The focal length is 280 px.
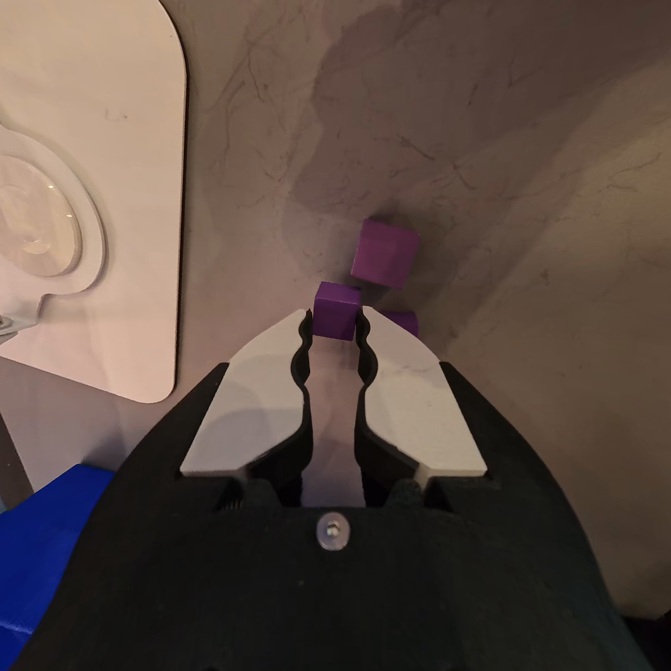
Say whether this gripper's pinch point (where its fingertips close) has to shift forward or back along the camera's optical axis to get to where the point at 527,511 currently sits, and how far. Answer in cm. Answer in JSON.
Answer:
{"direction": "back", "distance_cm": 8.7}

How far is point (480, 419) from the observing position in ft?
0.242

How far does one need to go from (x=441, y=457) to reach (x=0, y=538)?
30.4 centimetres

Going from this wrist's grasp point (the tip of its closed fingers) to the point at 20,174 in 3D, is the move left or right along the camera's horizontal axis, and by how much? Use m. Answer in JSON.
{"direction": "left", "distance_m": 0.162}

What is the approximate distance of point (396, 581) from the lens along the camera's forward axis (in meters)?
0.043

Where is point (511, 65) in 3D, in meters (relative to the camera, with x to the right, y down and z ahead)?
(0.069, -0.105, 0.110)

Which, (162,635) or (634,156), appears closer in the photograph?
(162,635)

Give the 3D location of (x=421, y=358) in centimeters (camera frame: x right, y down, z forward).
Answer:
(2.9, 0.8, 9.5)

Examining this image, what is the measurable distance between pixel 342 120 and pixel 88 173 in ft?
0.442

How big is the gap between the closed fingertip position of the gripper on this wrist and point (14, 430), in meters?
0.324

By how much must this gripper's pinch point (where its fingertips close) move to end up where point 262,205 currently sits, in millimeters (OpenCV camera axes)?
(-37, -56, 2)

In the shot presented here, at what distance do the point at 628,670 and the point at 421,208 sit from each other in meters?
0.143

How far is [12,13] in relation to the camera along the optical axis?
0.124 metres

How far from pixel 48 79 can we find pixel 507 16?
20.1 centimetres

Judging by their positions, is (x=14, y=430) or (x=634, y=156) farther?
(x=14, y=430)

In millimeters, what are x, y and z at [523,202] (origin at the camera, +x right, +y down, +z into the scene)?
(85, -60, 127)

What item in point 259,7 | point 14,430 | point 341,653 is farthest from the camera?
point 14,430

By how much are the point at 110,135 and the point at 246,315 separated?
10.9 cm

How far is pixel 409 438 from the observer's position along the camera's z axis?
69 mm

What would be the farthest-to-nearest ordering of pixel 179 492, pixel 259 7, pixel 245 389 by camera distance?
pixel 259 7 → pixel 245 389 → pixel 179 492

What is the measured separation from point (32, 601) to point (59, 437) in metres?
0.125

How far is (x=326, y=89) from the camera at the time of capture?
0.399 feet

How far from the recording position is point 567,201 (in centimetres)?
12.5

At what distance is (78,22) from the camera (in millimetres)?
122

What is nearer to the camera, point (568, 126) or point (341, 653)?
point (341, 653)

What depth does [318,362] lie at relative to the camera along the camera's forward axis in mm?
178

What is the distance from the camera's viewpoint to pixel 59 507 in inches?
8.57
